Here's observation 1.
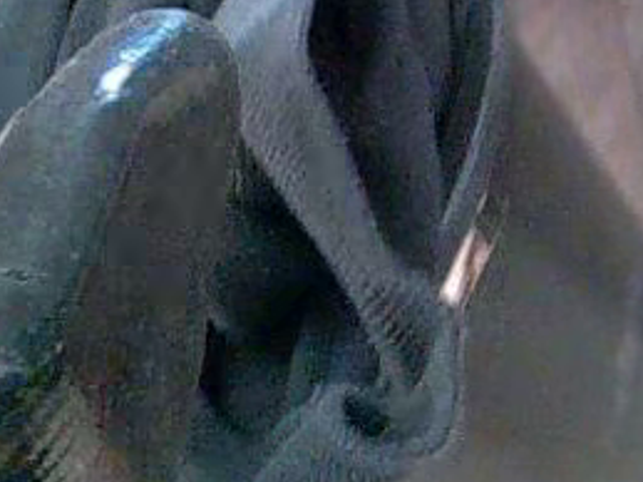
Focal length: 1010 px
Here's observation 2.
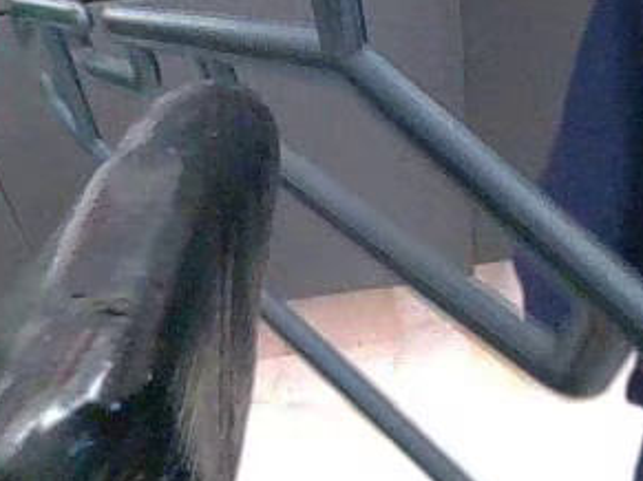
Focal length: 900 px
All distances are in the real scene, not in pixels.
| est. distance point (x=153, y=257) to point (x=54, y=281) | 0.007 m. |
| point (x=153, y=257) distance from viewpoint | 0.065 m. |
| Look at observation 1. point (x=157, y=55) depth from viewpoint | 0.084 m. |
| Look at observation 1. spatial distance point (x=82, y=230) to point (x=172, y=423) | 0.022 m. |
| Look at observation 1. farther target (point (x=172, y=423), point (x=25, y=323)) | Point (x=172, y=423). |
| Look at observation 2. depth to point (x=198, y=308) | 0.067 m. |
